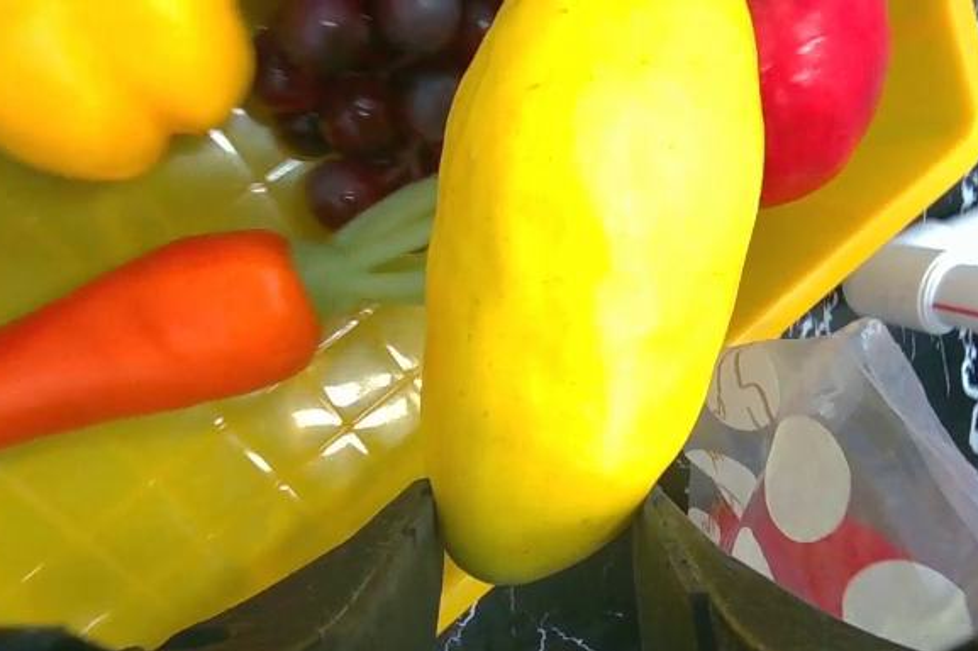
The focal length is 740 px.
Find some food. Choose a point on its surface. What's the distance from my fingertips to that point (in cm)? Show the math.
Where the fingertips would meet: pixel (538, 501), depth ≈ 14.9 cm
Food: pixel (600, 178), depth ≈ 10.6 cm
Forward = object depth - fingertip depth = 10.6 - 14.9 = -4.3 cm
Right of the fingertips ≈ 1.0 cm
Down from the fingertips ≈ -5.2 cm
Straight-line distance = √(forward² + right² + down²) = √((-4.3)² + 1.0² + (-5.2)²) = 6.8 cm
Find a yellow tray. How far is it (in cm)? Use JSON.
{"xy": [111, 529], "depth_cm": 22.4}
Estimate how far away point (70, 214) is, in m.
0.20
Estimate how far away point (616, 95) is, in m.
0.11
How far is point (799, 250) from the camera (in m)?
0.25
